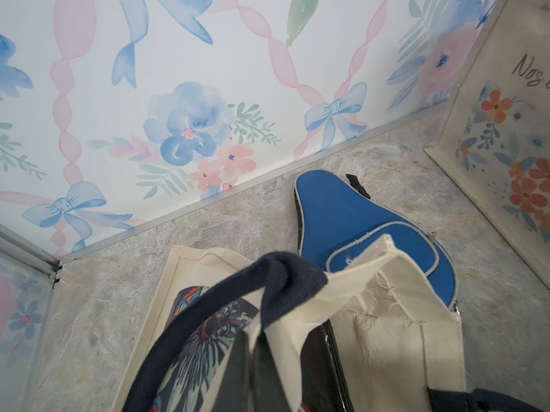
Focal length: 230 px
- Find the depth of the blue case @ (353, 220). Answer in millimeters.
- 376 mm
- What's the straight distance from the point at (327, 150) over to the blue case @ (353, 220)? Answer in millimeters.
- 224 mm
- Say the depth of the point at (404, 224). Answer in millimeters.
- 352 mm
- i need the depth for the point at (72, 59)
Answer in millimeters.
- 279 mm
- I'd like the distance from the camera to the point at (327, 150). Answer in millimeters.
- 551 mm
